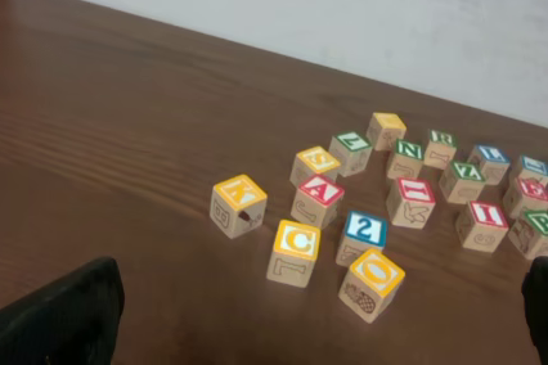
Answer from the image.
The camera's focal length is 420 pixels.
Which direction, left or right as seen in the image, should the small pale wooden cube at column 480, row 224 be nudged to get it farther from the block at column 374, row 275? right
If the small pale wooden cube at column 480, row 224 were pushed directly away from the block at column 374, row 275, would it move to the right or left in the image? right
